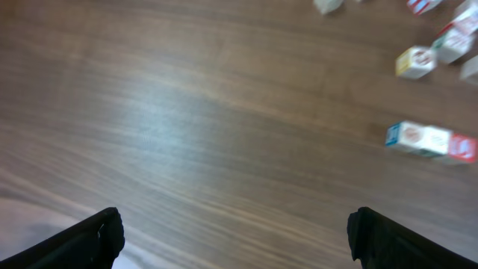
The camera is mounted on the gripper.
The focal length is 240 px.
**Question:** Move the jaws to point at the cube @ [417, 60]: how far each way?
**Answer:** 9 in to the right and 1 in up.

**Question:** Robot, how far forward along the tool axis is the cube @ [417, 60] from your fingertips?
**Answer:** About 10 in.

